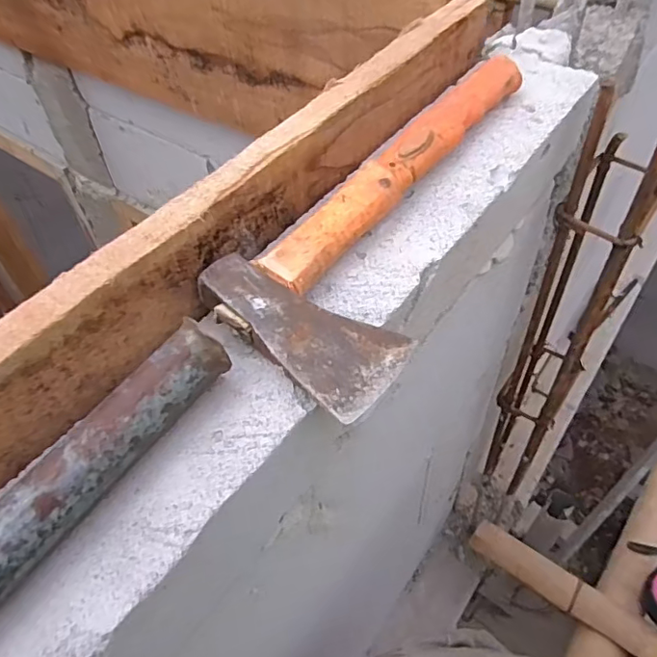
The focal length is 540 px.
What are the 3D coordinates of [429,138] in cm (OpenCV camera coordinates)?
(5.4, -10.2, 29.2)

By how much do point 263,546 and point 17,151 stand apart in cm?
112.5

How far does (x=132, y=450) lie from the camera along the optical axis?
186 mm

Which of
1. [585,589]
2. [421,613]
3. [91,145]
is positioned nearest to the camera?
[585,589]

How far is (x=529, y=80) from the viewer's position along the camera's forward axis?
14.37 inches

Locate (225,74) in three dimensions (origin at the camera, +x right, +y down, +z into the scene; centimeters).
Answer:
(-10.4, -25.9, 55.4)

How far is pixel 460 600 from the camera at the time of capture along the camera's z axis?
0.78 metres

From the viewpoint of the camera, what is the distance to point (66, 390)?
21.2 centimetres

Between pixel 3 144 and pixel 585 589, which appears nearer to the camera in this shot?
pixel 585 589

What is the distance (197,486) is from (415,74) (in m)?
0.27

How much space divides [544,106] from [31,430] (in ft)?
1.11

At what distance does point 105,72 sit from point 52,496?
2.175 feet

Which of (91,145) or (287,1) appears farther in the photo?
(91,145)

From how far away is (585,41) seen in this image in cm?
40.1

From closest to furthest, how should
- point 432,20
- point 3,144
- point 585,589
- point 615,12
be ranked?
1. point 432,20
2. point 615,12
3. point 585,589
4. point 3,144

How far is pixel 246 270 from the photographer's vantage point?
9.39 inches

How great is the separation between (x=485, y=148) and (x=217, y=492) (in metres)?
0.25

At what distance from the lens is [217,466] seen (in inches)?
7.83

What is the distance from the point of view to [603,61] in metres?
0.40

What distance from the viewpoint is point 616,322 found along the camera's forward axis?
1135mm

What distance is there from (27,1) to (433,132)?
0.66 meters

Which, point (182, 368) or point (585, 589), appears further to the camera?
point (585, 589)

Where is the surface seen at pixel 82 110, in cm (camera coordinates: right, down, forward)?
(-37.8, -33.5, 83.7)
